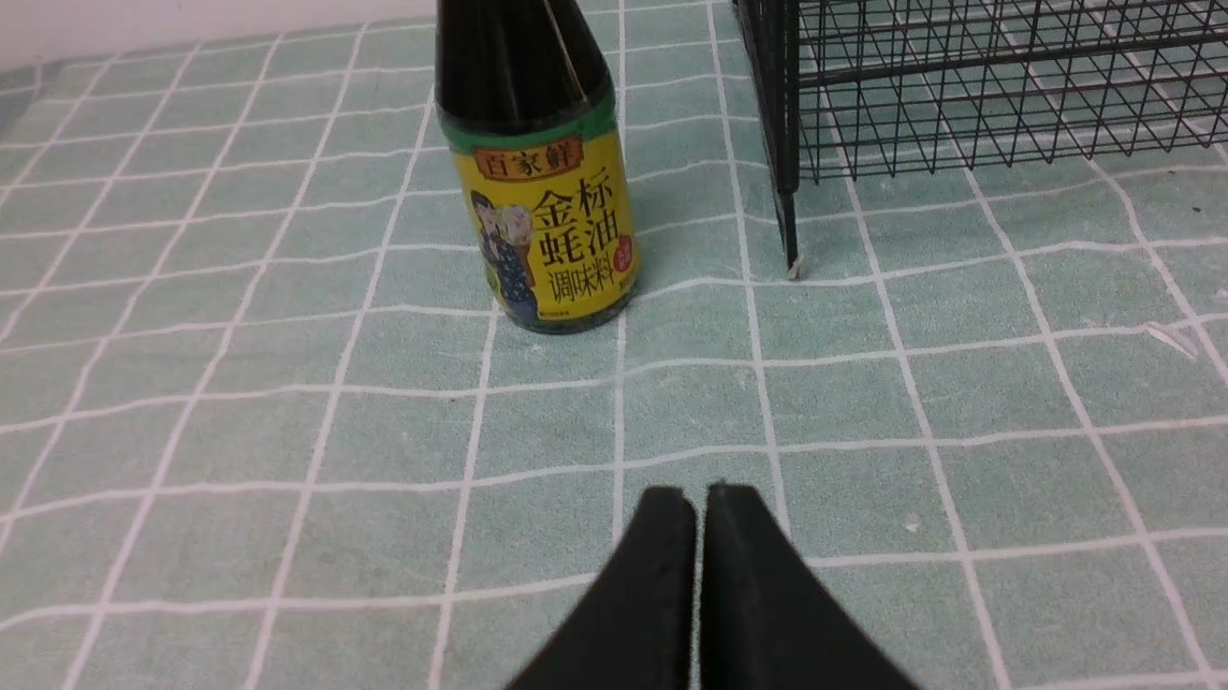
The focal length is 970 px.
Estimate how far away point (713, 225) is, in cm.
38.3
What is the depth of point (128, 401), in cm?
33.1
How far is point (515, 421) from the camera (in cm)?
31.3
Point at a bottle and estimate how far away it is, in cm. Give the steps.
Pixel: (539, 165)
Endpoints: (444, 132), (615, 108)
Apparent size = √((615 - 444)² + (132 - 108)²) = 173 px
True size ≈ 5.2 cm
Depth = focal length × true size / apparent size = 970 × 5.2 / 173 = 29.2 cm
